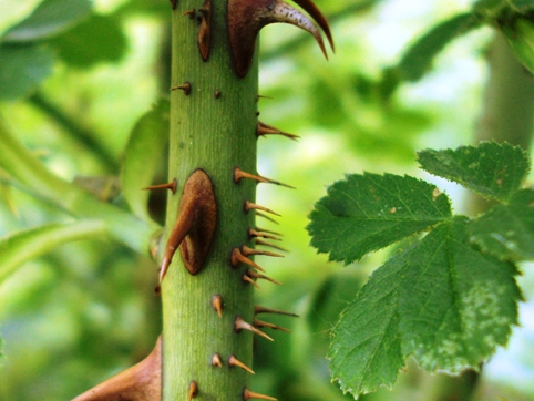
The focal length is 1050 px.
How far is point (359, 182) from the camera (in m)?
0.103
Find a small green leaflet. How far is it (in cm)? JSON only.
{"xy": [373, 214], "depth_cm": 10.1}
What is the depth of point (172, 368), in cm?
10.0
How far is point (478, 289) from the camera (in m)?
0.089
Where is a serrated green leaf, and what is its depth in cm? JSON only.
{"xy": [455, 300], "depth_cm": 9.0}
